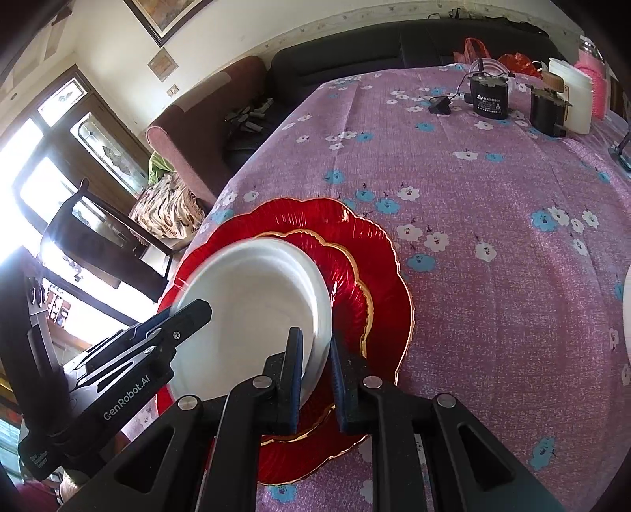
farther from camera: the spot at (390,173) or the spot at (402,308)?
spot at (390,173)
the depth at the spot at (269,247)? [centimeters]
15.7
Work out how far the spot at (346,72) is from the camera's viewpoint. [centimeters]
100.2
What's the depth of the red plates at (379,276) in this frame? [centimeters]
13.5
How far away from the viewer does the spot at (243,271) sit? [centimeters]
17.5
What's the straight distance from the spot at (267,163) over to the red plates at (379,276)? [centimeters]
26.3
